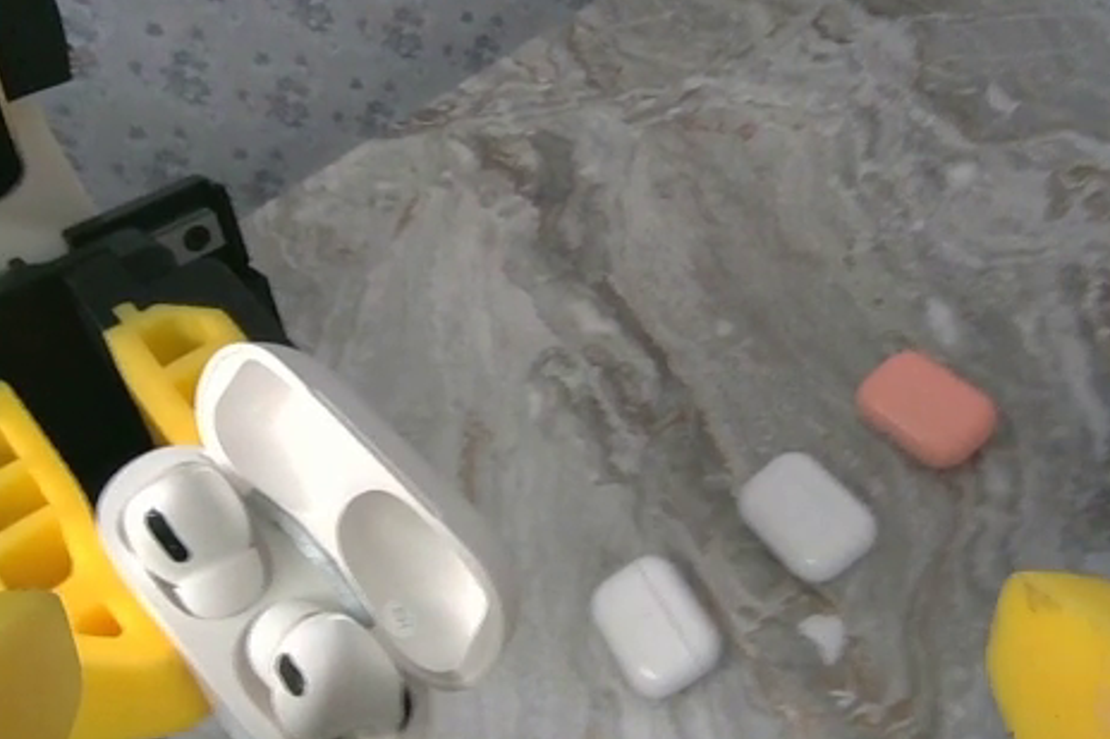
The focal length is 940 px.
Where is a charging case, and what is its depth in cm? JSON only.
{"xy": [367, 534], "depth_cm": 12.5}
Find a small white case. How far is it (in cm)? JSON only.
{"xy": [797, 510], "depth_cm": 42.4}
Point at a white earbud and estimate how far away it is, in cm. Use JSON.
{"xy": [187, 524], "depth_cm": 12.3}
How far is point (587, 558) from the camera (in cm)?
46.4
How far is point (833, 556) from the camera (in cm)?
40.9
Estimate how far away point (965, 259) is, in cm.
50.9
